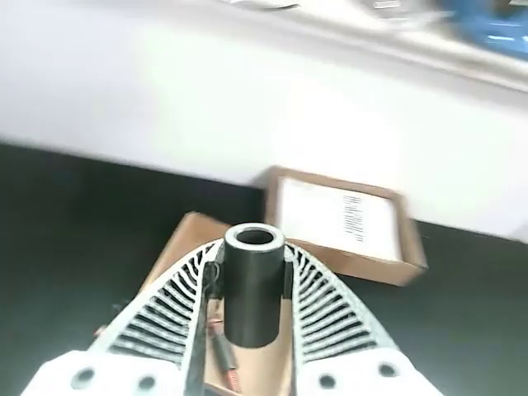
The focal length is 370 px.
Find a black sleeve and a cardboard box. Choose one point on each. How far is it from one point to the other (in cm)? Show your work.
Black sleeve: at (253, 289), depth ≈ 11.9 cm
Cardboard box: at (183, 235), depth ≈ 42.2 cm
Difference across the image ≈ 9.6 cm
Depth difference = 42.2 − 11.9 = 30.3 cm
Distance = √(difference across the image² + depth difference²) = √(9.6² + 30.3²) = 31.8 cm
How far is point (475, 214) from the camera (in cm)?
55.0
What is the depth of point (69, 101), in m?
0.438
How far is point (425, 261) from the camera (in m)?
0.513
